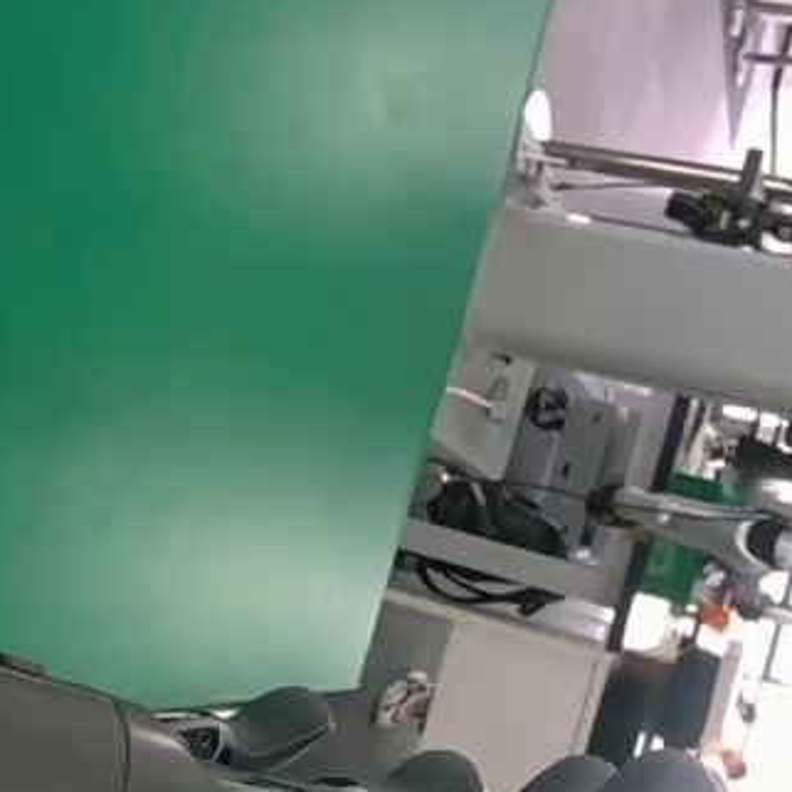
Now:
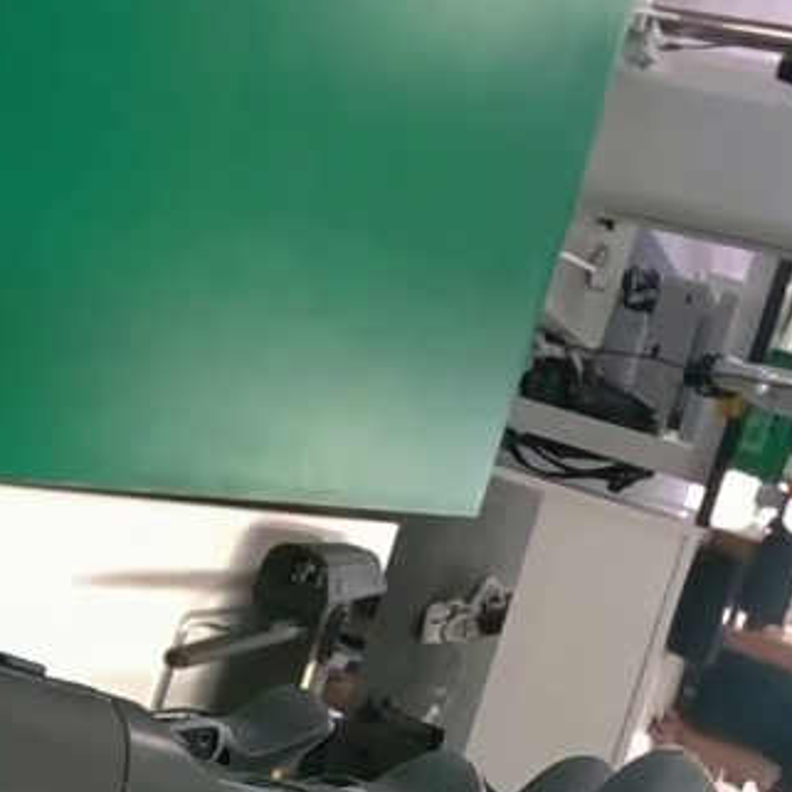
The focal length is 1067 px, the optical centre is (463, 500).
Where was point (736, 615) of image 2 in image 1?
[651, 739]
